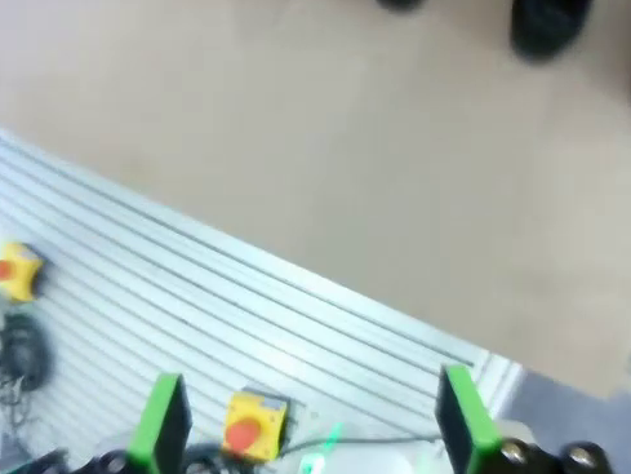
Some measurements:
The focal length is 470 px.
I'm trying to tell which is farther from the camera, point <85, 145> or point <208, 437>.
Point <208, 437>, by depth.
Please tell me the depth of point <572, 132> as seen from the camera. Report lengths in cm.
It's roughly 42.0 cm from the lens.
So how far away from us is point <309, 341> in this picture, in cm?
Roughly 62.4 cm.
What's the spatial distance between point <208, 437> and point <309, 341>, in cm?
Straight line: 23.1 cm.
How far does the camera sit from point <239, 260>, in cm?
Around 64.7 cm.
